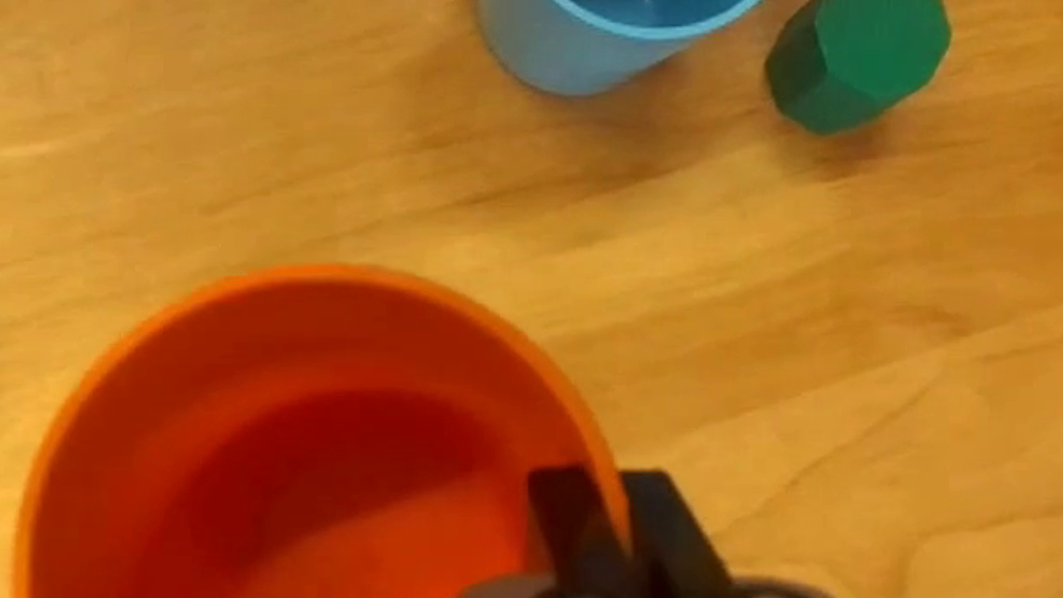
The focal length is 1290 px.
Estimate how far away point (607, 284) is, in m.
0.390
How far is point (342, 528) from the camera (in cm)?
22.1
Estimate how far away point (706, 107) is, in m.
0.396
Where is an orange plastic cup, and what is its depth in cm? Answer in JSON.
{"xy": [325, 491], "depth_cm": 21.9}
